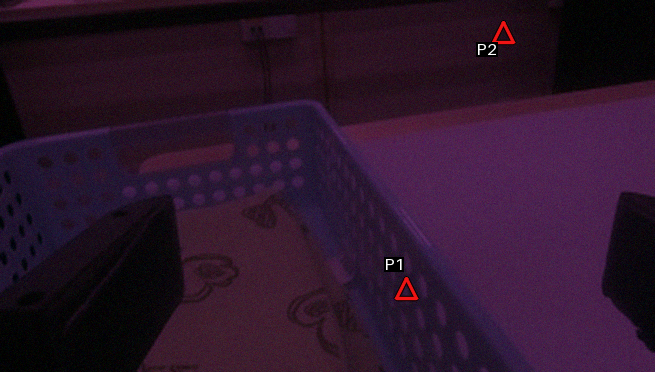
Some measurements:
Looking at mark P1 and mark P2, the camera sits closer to mark P1.
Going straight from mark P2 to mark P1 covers 172.2 cm.
